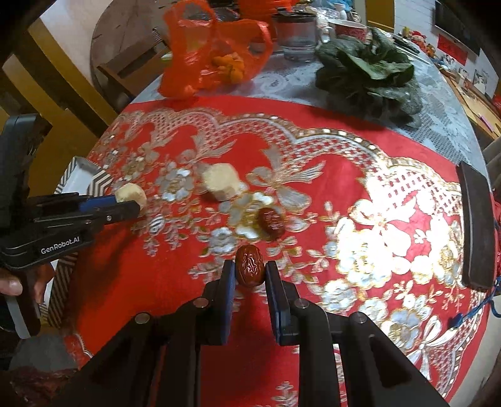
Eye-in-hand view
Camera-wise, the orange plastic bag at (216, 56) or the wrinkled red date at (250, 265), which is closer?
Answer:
The wrinkled red date, it seems.
